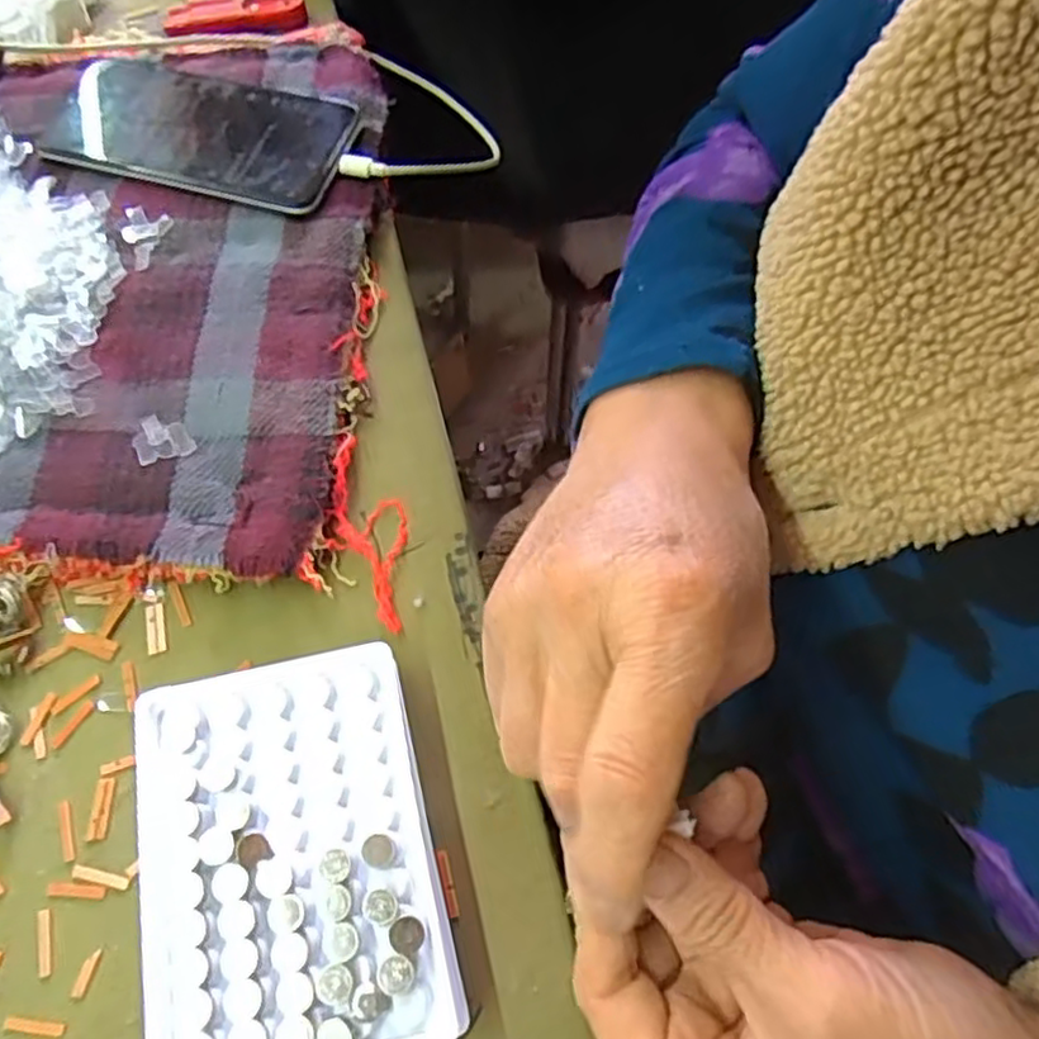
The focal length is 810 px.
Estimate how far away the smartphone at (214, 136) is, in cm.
42.4
